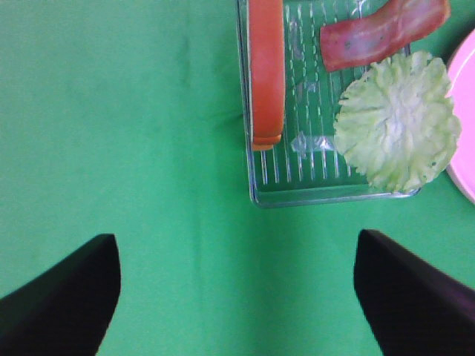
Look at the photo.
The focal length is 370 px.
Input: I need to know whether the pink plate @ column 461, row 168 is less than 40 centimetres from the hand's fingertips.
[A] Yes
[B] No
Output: A
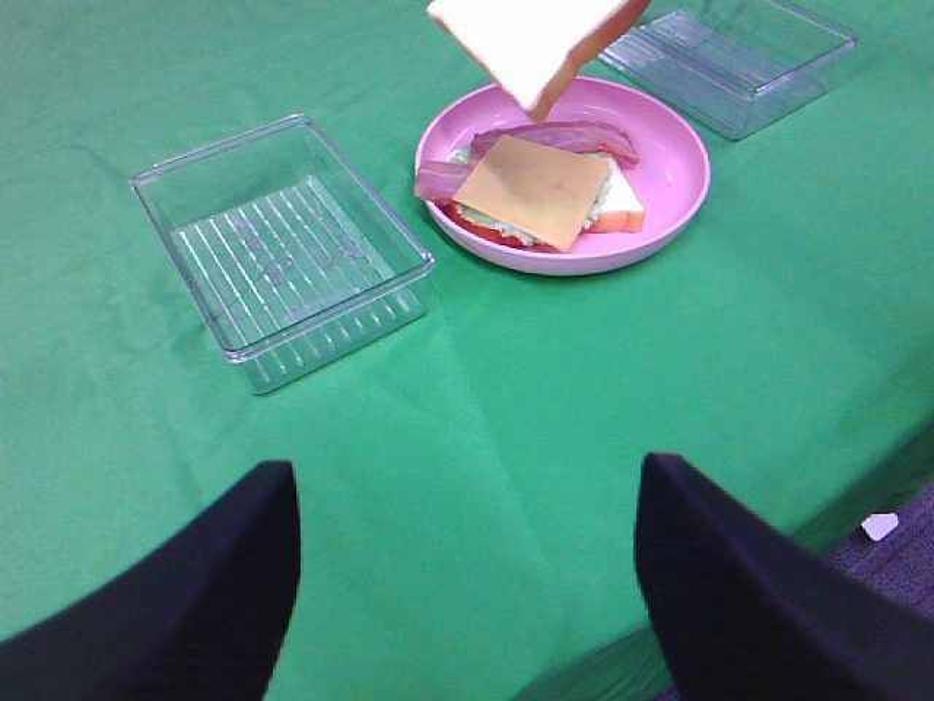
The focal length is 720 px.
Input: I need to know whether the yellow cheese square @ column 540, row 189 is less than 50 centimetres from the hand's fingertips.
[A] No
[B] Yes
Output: B
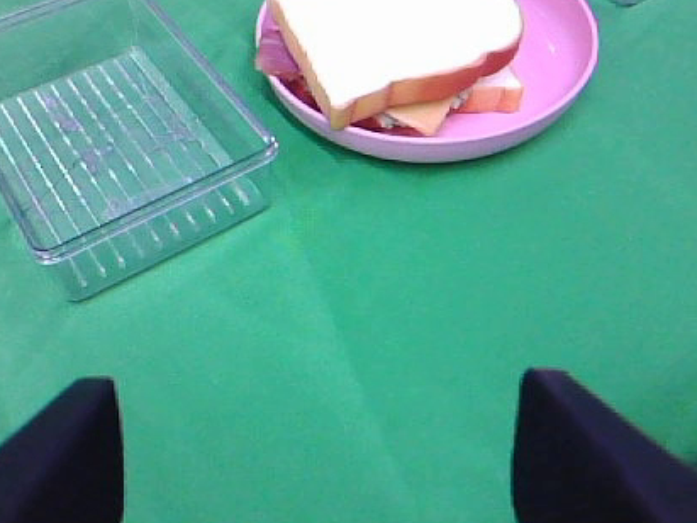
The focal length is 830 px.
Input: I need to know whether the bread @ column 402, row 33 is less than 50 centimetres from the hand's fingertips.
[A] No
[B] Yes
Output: B
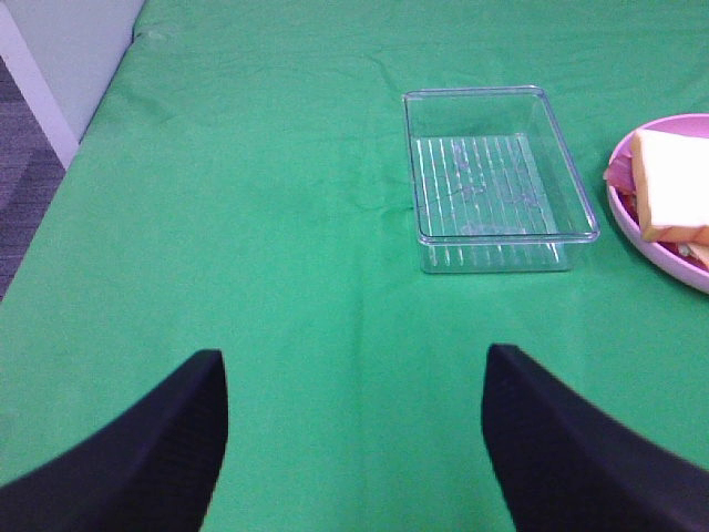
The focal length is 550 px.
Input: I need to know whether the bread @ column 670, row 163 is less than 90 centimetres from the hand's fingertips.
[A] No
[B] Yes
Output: B
